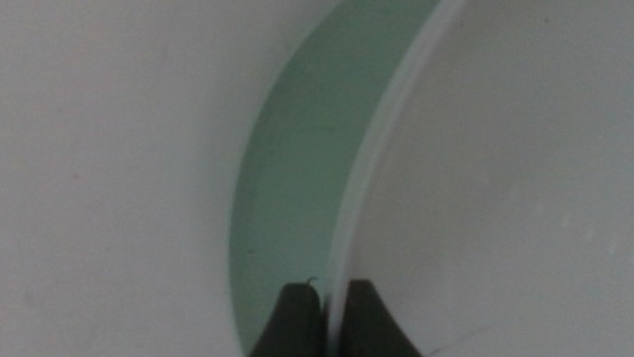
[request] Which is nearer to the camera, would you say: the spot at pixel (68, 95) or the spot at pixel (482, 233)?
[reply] spot at pixel (482, 233)
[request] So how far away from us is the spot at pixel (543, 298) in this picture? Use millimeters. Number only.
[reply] 150
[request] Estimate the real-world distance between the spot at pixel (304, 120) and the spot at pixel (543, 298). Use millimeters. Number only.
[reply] 91
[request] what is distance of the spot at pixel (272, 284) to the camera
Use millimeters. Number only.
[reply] 214
